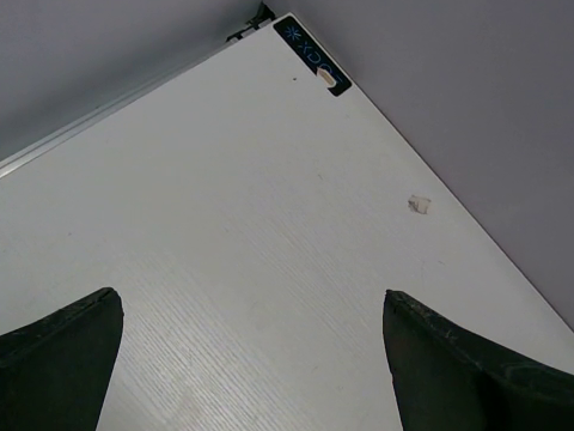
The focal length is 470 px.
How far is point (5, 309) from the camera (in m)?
0.355
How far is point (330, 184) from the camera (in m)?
0.495
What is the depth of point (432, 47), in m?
0.463
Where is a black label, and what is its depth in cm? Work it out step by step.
Position in the image: (288, 28)
Opposite edges: (282, 20), (344, 90)
Span in the image = √((344 - 282)² + (90 - 20)²) = 94 px
True span ≈ 10.8 cm
Depth = focal length · true span / span in the image = 470 · 10.8 / 94 = 54.0 cm
